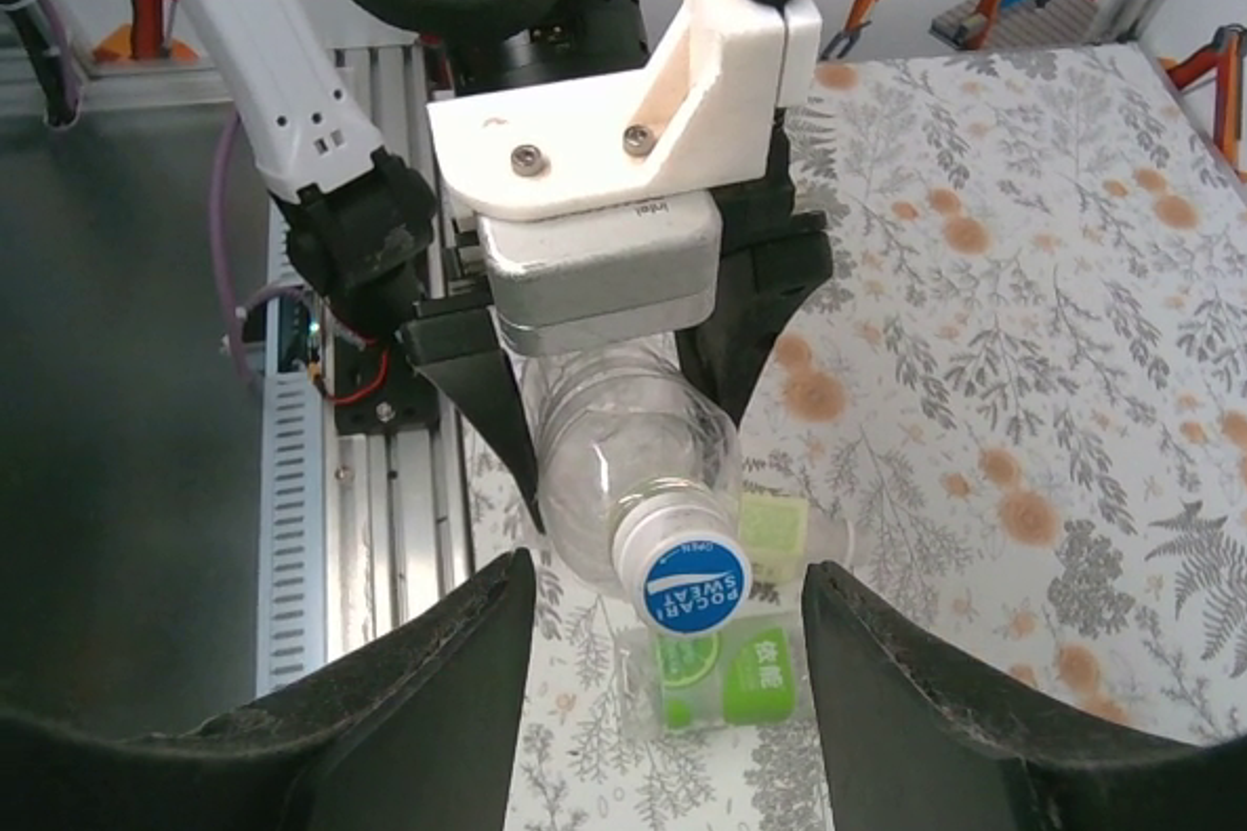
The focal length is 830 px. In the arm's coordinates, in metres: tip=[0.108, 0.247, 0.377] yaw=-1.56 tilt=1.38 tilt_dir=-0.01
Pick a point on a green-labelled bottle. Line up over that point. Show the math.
Green-labelled bottle: at (726, 682)
Spot straight below the gripper: (620, 816)
Gap right in the picture ≈ 0.055 m
Gap up in the picture ≈ 0.062 m
Picture right, in the arm's axes = (cos(yaw), sin(yaw)) = (cos(-1.56), sin(-1.56)) = (0.011, -1.000)
Picture up, in the arm's axes = (-sin(yaw), cos(yaw)) = (1.000, 0.011)
Move = gap right × picture right + gap up × picture up = 0.055 × (0.011, -1.000) + 0.062 × (1.000, 0.011) = (0.063, -0.054) m
Target = tip + move = (0.108, 0.247) + (0.063, -0.054) = (0.171, 0.193) m
Length of the move = √(0.063² + (-0.054)²) = 0.083 m
Lined up before the move (within 0.02 m)? 0.083 ≥ 0.02, so no
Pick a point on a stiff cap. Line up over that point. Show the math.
Stiff cap: at (692, 583)
Spot straight below the gripper: (620, 816)
Gap right in the picture ≈ 0.009 m
Gap up in the picture ≈ 0.014 m
Picture right, in the arm's axes = (cos(yaw), sin(yaw)) = (cos(-1.56), sin(-1.56)) = (0.011, -1.000)
Picture up, in the arm's axes = (-sin(yaw), cos(yaw)) = (1.000, 0.011)
Move = gap right × picture right + gap up × picture up = 0.009 × (0.011, -1.000) + 0.014 × (1.000, 0.011) = (0.014, -0.009) m
Target = tip + move = (0.108, 0.247) + (0.014, -0.009) = (0.122, 0.238) m
Length of the move = √(0.014² + (-0.009)²) = 0.017 m
Lined up before the move (within 0.02 m)? 0.017 < 0.02, so yes
